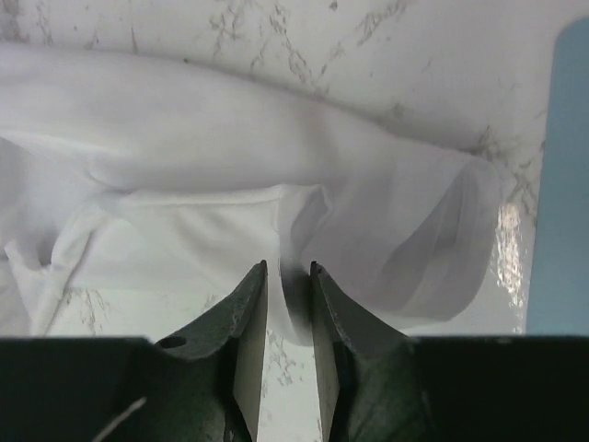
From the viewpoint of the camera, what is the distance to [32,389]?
3.1 cm

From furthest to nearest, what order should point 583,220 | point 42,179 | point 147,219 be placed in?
point 42,179
point 147,219
point 583,220

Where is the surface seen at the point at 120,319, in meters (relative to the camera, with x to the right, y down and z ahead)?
(-0.164, 0.093, 0.339)

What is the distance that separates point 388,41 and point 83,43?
27.5 centimetres

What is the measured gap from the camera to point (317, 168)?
0.211m

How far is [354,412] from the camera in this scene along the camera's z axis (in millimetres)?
62

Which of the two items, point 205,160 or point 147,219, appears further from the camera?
point 147,219

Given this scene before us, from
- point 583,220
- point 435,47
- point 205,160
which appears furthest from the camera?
point 205,160

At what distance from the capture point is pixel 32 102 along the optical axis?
0.280 meters

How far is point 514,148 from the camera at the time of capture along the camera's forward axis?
18.4 centimetres

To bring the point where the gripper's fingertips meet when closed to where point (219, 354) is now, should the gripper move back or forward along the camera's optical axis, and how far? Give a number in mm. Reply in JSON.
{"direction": "back", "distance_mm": 85}

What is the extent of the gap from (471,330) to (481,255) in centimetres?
4.5

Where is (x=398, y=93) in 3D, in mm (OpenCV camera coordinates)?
(61, -74, 206)

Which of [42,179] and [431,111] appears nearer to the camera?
[431,111]

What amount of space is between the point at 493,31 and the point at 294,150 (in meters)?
0.120

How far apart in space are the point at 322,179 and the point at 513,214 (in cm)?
10.3

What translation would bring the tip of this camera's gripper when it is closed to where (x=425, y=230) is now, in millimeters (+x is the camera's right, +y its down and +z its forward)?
(76, -16, 51)

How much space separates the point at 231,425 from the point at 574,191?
0.190 m

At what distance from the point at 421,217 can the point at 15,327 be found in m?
0.481

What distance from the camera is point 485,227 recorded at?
0.614 ft

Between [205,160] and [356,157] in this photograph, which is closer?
[356,157]

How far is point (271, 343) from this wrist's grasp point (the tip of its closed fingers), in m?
0.136

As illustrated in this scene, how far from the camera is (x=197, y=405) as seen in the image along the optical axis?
2.20 inches

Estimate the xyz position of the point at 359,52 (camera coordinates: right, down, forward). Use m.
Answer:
(0.040, -0.101, 0.213)

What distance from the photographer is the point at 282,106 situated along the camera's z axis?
0.707 ft

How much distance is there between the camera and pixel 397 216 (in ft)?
0.673

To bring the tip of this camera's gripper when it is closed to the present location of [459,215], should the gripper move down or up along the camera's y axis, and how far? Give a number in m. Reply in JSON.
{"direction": "up", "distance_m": 0.024}
